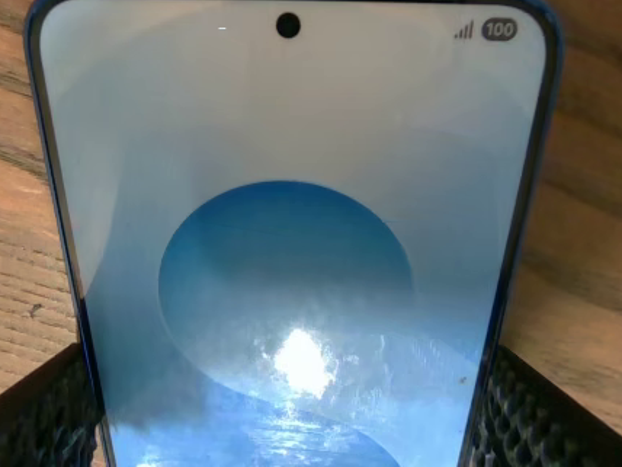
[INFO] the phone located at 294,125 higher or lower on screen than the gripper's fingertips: Higher.
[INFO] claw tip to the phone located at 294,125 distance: 5 centimeters.
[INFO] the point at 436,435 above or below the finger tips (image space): Below.
